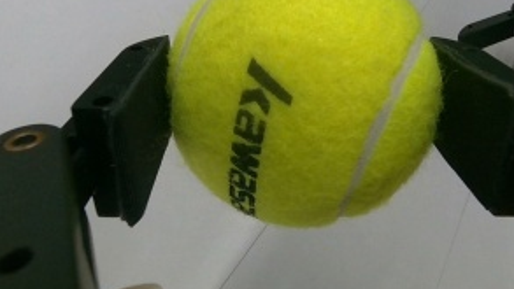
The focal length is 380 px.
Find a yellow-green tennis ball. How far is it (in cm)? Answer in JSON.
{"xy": [306, 77], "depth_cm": 7.6}
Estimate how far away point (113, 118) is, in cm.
7.3
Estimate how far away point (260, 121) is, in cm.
8.1
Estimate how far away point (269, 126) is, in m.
0.081
